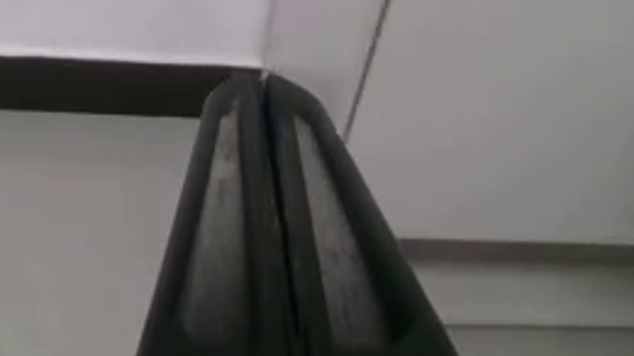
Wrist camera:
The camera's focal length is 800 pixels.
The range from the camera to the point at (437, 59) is 0.43 m.
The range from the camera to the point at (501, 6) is 0.41 m.
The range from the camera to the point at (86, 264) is 0.61 m.
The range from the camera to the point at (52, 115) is 0.68 m.
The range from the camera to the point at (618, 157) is 0.52 m.
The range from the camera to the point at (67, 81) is 0.66 m.
